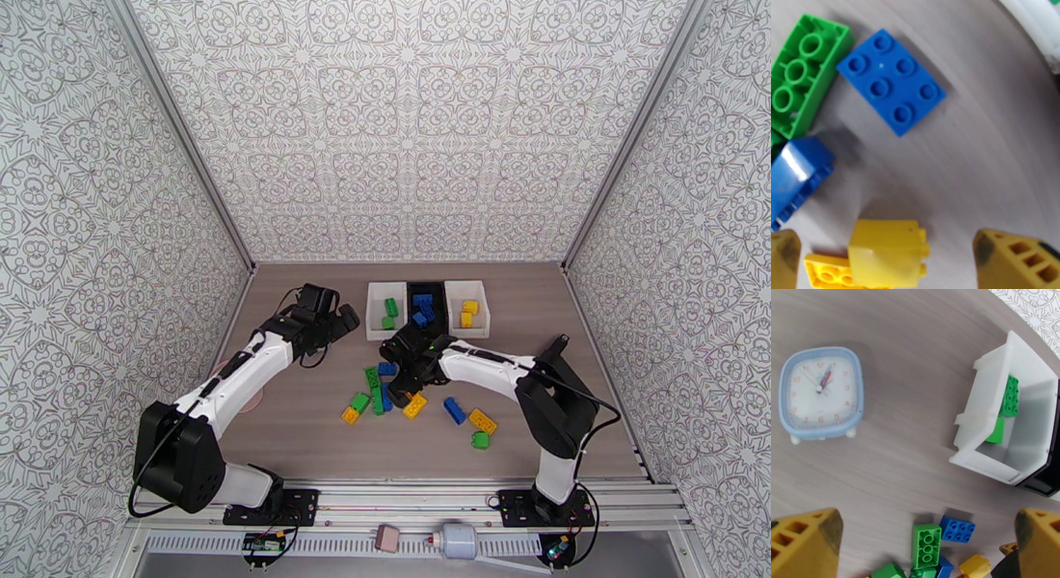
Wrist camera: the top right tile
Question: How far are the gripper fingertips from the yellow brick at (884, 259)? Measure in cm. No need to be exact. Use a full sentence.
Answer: Measured from the fingertips, the yellow brick at (884, 259) is 1 cm away.

